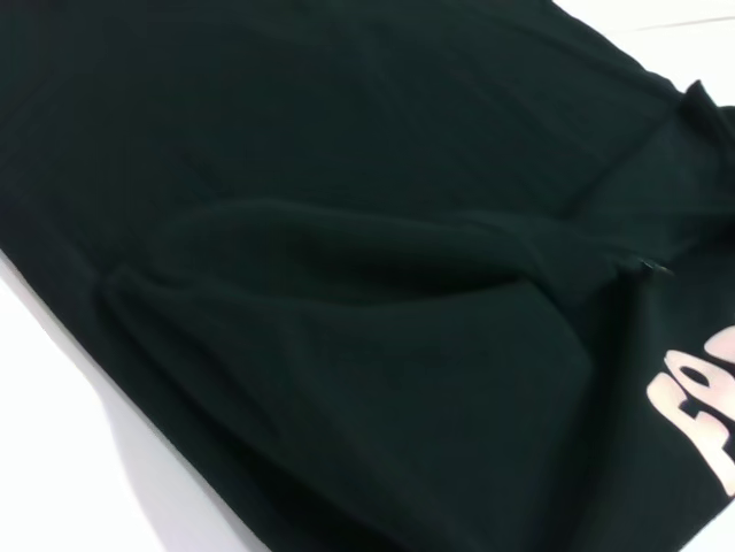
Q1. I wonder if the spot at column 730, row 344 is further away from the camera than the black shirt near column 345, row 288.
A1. yes

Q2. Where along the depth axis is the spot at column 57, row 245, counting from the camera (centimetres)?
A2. 28.1 centimetres

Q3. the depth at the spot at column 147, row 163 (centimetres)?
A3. 32.6 centimetres

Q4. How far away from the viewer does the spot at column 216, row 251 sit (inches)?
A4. 11.8 inches

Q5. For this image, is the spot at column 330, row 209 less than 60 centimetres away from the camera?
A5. yes

